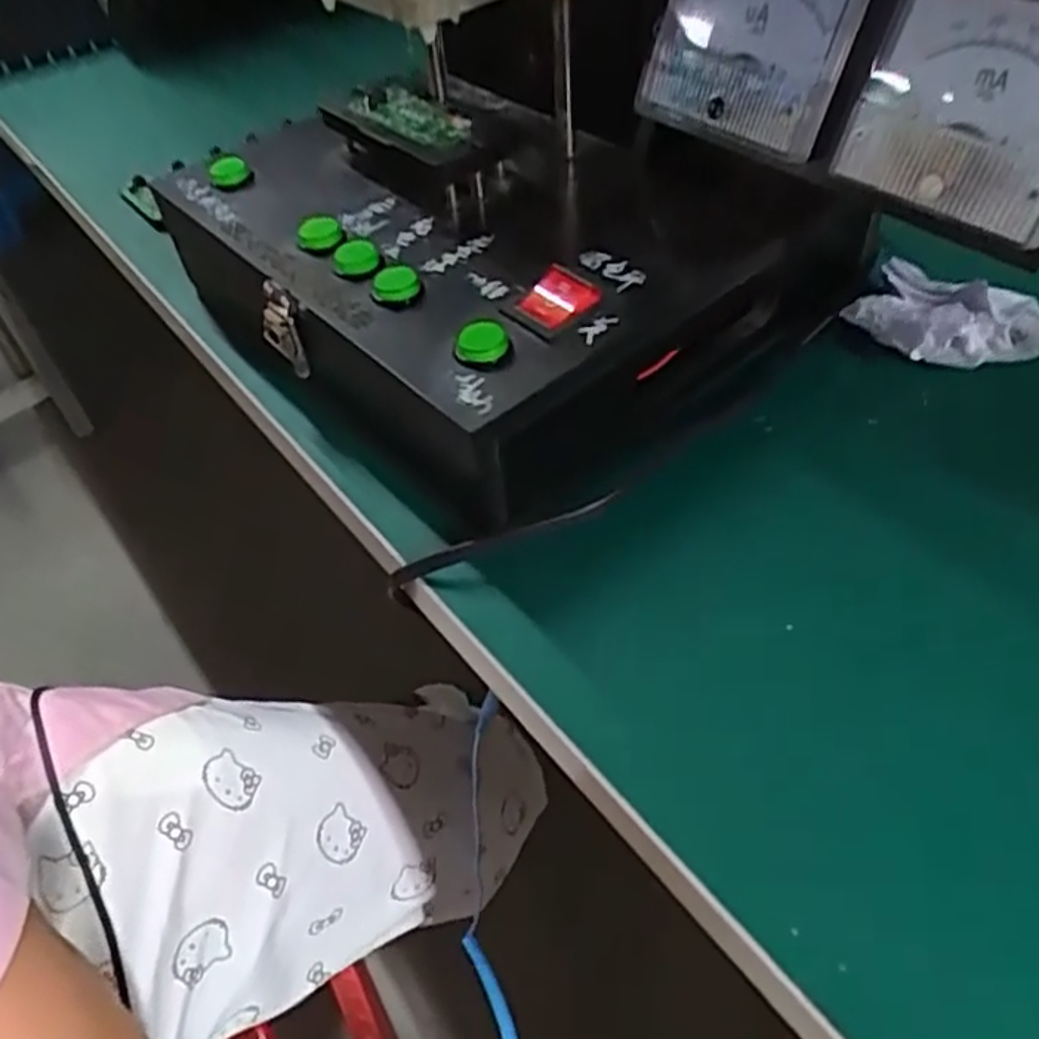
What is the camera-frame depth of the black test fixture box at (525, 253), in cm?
33.0
